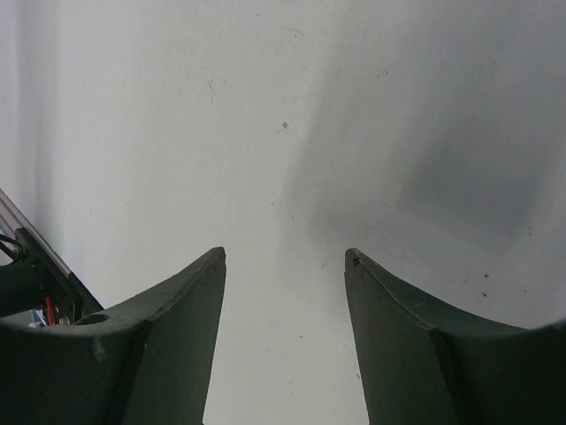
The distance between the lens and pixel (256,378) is 24.1 cm.
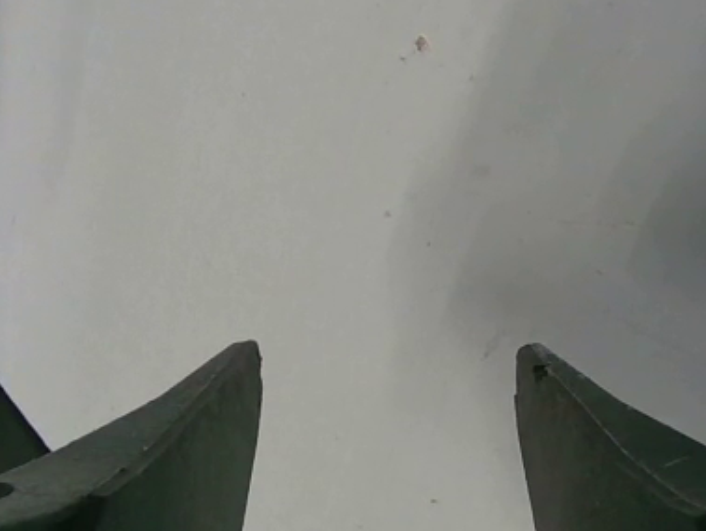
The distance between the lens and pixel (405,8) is 19.8 cm.
